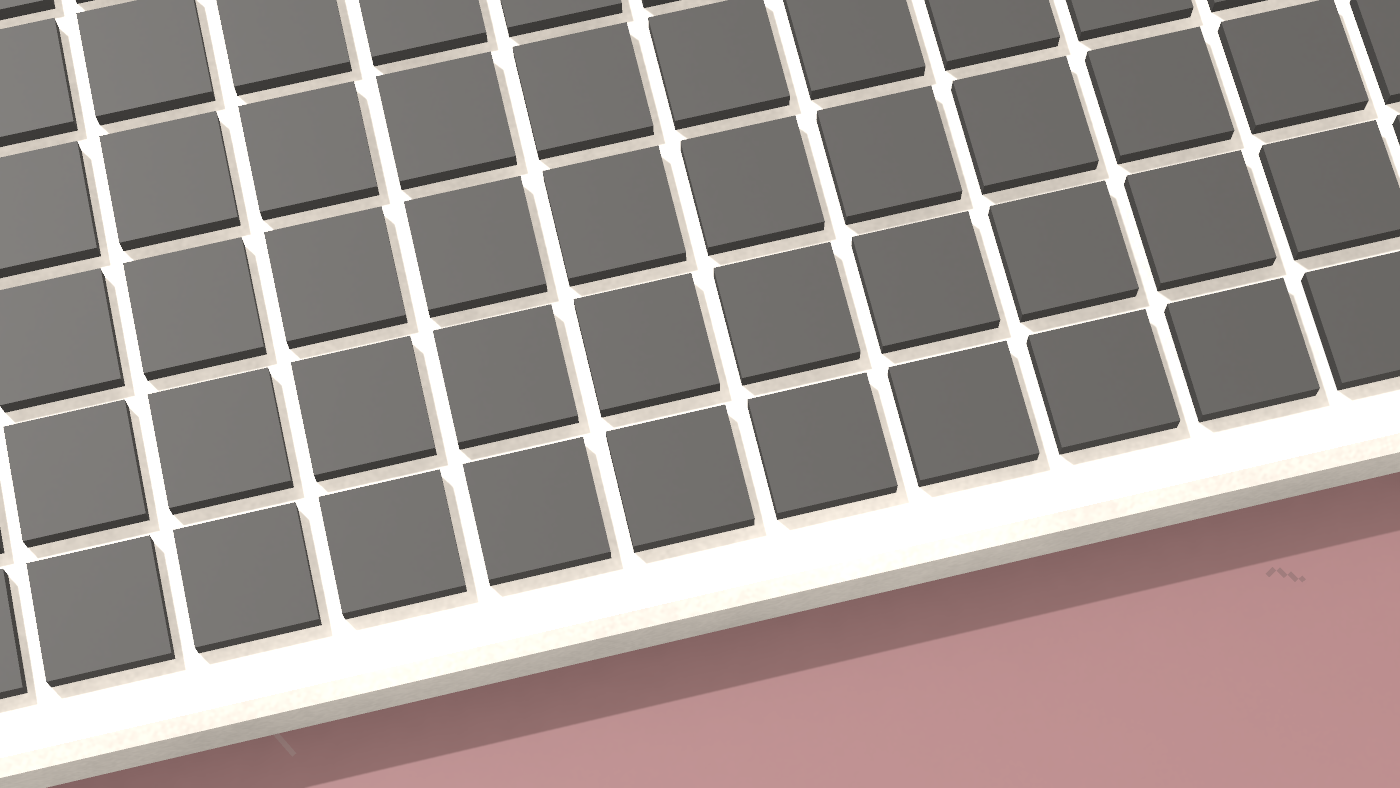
(1) the depth at point column 231, row 320? Give it in millimetres. Return JSON.
Solution: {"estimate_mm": 381}
(2) What's the distance to point column 747, row 444 from the camera position? Give it in millimetres. Return JSON.
Solution: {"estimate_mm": 378}
(3) Where along the depth axis is point column 503, row 14, counting from the camera? Give it in millimetres. Return JSON.
Solution: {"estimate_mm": 399}
(4) what depth is point column 14, row 245 at
Give it in millimetres. Return JSON.
Solution: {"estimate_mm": 384}
(5) From point column 133, row 212, how far is point column 16, row 271? Give it in millimetres. Return JSON.
Solution: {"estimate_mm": 17}
(6) Can you measure point column 295, row 139 to point column 231, row 320? Give it in millimetres. Return JSON.
Solution: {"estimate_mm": 27}
(7) How far into the scene is point column 295, row 139, counting from the camera? Give it in millimetres. Return JSON.
Solution: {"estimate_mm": 390}
